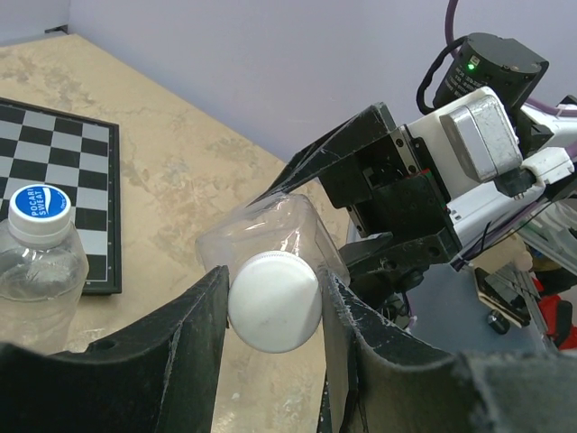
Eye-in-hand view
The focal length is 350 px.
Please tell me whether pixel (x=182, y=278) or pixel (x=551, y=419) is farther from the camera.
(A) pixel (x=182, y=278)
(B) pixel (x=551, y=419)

A

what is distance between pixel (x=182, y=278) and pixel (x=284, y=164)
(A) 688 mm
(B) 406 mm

B

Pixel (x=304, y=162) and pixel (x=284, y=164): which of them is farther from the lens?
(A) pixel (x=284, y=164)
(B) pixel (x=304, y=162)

A

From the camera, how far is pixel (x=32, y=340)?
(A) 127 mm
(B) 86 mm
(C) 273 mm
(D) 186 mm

C

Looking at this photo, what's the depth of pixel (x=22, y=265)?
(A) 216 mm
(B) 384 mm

A

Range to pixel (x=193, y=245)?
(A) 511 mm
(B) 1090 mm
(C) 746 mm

A

